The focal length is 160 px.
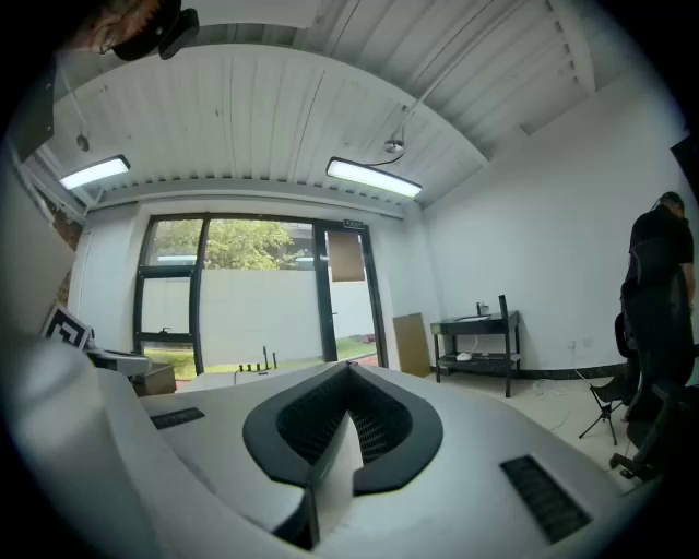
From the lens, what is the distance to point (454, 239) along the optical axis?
3.808m

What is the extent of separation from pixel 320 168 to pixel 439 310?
177.09 inches

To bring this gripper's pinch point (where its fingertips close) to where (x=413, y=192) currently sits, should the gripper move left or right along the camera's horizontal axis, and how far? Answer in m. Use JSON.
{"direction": "right", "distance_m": 1.495}

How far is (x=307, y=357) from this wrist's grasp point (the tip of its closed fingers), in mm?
3809

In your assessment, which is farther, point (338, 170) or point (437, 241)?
point (437, 241)

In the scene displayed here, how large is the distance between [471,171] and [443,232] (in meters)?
1.822

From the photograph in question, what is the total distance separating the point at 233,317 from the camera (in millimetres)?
3013

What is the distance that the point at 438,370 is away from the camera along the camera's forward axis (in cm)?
333.9

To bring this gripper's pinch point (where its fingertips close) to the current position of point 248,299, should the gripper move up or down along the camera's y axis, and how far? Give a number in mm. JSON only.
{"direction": "down", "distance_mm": 408}

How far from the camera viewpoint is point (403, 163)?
10.672ft

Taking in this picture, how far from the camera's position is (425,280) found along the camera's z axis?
4.352m

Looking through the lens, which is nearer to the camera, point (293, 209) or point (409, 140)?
point (409, 140)

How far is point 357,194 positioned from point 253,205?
2690mm

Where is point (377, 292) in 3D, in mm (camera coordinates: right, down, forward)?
(909, 392, 4565)

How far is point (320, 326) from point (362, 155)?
386.1 centimetres

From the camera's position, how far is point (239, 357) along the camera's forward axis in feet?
9.343

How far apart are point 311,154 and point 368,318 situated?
13.274ft

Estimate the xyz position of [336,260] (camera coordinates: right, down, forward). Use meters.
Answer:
(-0.202, -0.464, 4.367)

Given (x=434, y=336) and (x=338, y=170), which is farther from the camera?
(x=434, y=336)

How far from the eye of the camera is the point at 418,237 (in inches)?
179.24

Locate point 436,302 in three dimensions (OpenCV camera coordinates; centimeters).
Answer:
(240.5, 65.7, 403.0)

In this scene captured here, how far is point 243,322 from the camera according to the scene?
10.076 feet

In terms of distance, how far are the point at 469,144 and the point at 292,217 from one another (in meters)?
4.440

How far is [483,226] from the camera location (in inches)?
123.03

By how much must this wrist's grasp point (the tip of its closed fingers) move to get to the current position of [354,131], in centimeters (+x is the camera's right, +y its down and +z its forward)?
(18.7, -272.5, 235.6)
